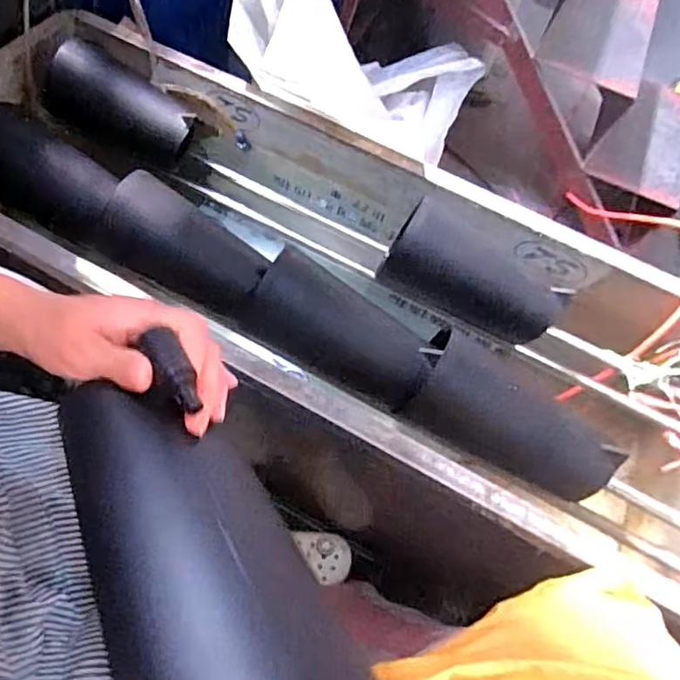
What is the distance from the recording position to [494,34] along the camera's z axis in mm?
1562

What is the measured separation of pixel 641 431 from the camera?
3.324ft

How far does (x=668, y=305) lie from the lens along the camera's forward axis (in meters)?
0.955

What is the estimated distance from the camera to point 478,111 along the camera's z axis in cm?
220.9

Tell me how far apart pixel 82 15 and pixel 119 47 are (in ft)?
0.315

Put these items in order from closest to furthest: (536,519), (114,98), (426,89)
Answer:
(536,519) < (114,98) < (426,89)

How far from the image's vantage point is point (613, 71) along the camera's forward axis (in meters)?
1.550

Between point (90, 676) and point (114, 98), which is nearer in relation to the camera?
point (90, 676)

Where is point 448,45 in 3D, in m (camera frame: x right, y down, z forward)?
(0.266, -0.781, 1.644)

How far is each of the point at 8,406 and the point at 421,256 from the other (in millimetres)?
621

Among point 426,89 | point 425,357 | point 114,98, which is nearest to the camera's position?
point 425,357

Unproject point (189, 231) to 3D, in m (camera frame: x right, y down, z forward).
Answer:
(-0.213, -0.151, 0.789)

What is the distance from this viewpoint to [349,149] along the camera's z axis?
0.981 meters

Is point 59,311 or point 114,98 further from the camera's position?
point 114,98

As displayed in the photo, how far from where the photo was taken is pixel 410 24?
177.1 cm

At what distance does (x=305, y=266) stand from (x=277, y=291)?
0.052 metres

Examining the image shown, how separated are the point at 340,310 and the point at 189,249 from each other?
0.742ft

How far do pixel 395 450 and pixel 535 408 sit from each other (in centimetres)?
18.7

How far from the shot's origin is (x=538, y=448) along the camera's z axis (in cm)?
76.9

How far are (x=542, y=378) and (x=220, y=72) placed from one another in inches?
28.64

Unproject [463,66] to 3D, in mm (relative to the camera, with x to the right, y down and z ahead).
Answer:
(297, -706, 1608)

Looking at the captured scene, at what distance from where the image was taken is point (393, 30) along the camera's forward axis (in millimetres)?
1818

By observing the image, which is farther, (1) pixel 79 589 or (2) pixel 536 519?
(2) pixel 536 519
